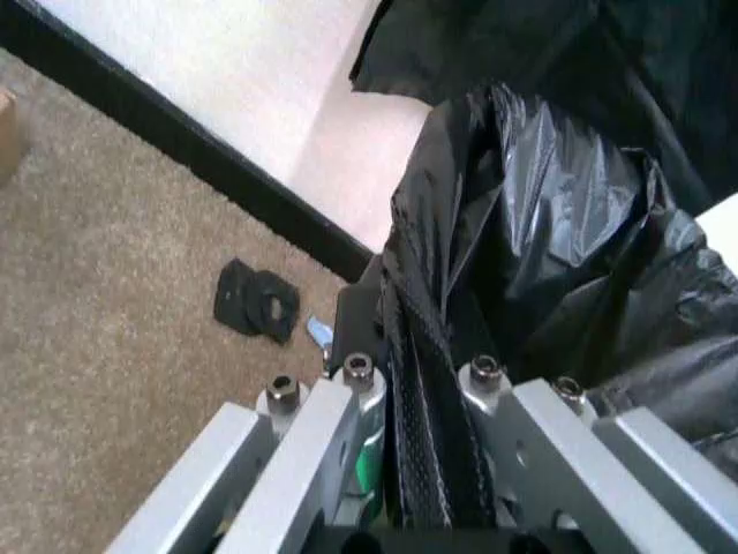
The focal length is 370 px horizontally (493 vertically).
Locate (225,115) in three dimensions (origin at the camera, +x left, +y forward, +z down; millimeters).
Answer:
(138, 364, -120)

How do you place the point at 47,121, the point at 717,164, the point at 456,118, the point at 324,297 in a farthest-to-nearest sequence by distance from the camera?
1. the point at 324,297
2. the point at 47,121
3. the point at 717,164
4. the point at 456,118

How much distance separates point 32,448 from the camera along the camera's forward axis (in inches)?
10.19

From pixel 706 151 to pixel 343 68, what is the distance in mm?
283

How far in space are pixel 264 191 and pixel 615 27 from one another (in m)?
0.333

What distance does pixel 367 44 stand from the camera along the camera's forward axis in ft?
0.795

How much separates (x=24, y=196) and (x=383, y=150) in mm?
313

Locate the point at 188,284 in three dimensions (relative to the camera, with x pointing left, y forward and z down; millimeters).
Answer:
(173, 363, 3)

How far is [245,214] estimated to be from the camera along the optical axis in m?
0.423

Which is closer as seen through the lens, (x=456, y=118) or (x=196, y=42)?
(x=456, y=118)

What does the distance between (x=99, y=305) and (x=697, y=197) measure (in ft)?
1.572

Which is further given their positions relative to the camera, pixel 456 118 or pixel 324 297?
pixel 324 297

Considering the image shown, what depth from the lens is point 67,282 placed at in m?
0.306

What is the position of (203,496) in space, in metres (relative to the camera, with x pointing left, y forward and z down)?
(0.028, 0.064, 0.028)

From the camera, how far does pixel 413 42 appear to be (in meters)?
0.250

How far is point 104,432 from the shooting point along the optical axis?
11.27 inches

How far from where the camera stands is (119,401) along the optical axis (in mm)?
298

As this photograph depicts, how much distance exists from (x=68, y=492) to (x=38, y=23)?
0.296 metres

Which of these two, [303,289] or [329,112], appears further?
[303,289]

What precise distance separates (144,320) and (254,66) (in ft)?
0.637

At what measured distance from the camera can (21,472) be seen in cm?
25.1

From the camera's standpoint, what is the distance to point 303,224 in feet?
1.426

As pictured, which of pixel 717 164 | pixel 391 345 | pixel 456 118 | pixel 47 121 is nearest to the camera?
pixel 391 345
